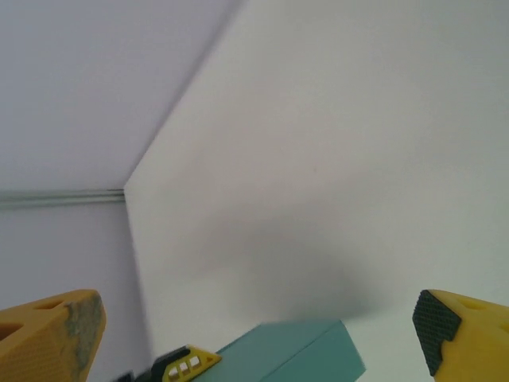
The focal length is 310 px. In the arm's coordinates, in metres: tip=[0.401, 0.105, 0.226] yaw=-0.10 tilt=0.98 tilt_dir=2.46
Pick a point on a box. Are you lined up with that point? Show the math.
Box: at (302, 350)
Where the gripper would land if it went straight down: (482, 241)
Error right in the picture: about -0.085 m
Error up in the picture: about -0.080 m
Picture right, in the arm's axes = (cos(yaw), sin(yaw)) = (cos(-0.10), sin(-0.10)) = (0.995, -0.100)
Picture up, in the arm's axes = (-sin(yaw), cos(yaw)) = (0.100, 0.995)
Move = error right * picture right + error up * picture up = -0.085 * (0.995, -0.100) + (-0.080) * (0.100, 0.995) = (-0.093, -0.071) m
Goal = tip + move = (0.401, 0.105) + (-0.093, -0.071) = (0.308, 0.034) m
Distance to move = sqrt((-0.093)^2 + (-0.071)^2) = 0.117 m
Lined up (within 0.02 m)? 0.117 >= 0.02, so no
